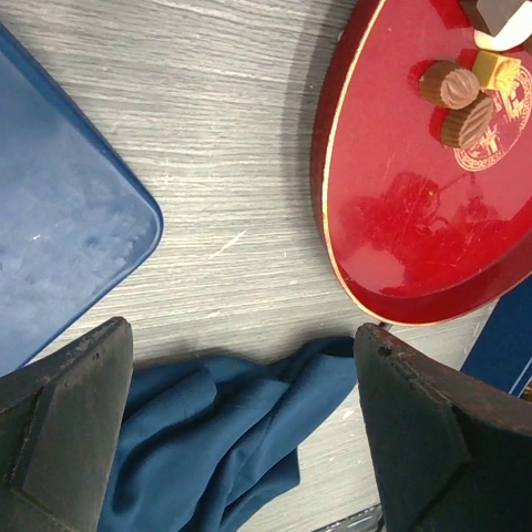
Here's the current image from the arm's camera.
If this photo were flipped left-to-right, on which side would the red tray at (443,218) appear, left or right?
Left.
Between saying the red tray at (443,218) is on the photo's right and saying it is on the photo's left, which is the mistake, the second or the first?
The second.
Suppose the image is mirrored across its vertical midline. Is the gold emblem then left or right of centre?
Left.
